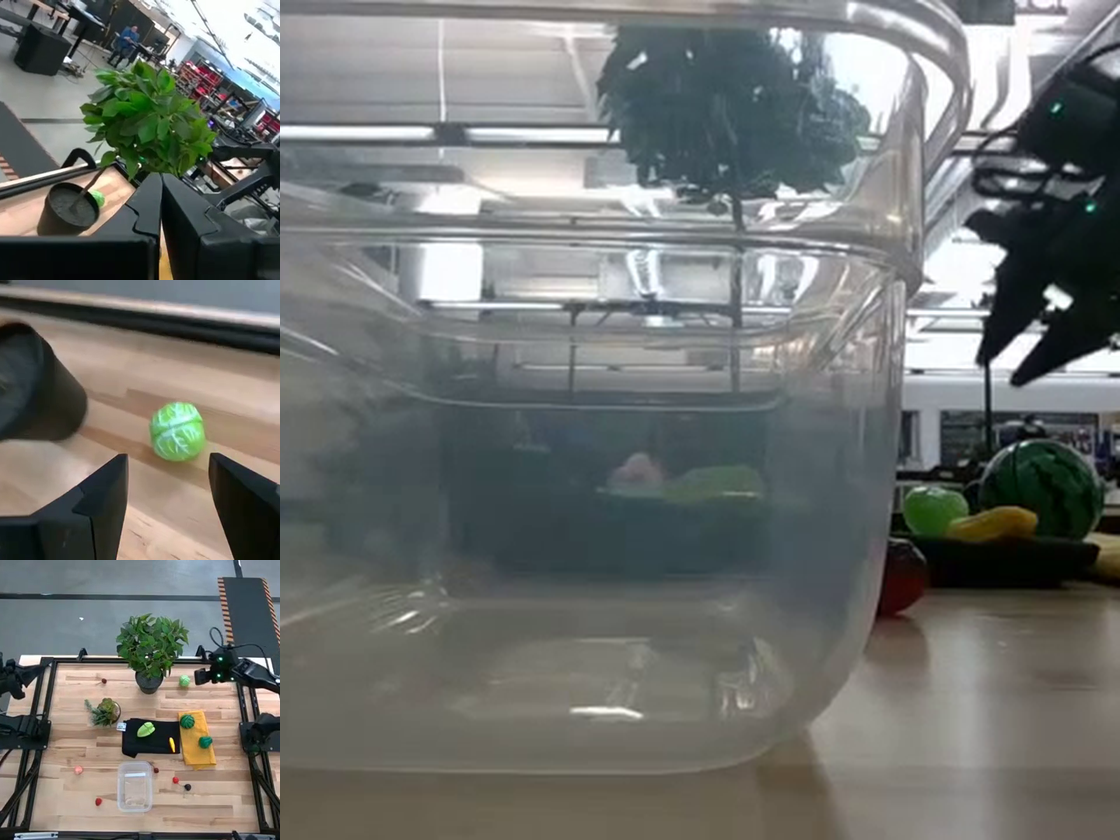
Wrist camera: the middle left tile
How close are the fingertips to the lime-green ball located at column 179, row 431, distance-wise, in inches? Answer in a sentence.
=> Measured at the fingertips, my distance to the lime-green ball located at column 179, row 431 is 4.1 inches.
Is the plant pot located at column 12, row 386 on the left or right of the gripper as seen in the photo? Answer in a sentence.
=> Horizontally, the plant pot located at column 12, row 386 is offset from the gripper to the left.
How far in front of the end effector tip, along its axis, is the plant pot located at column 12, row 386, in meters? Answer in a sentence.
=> Moving straight along its axis, the tool tip reaches the level of the plant pot located at column 12, row 386 after 0.137 meters.
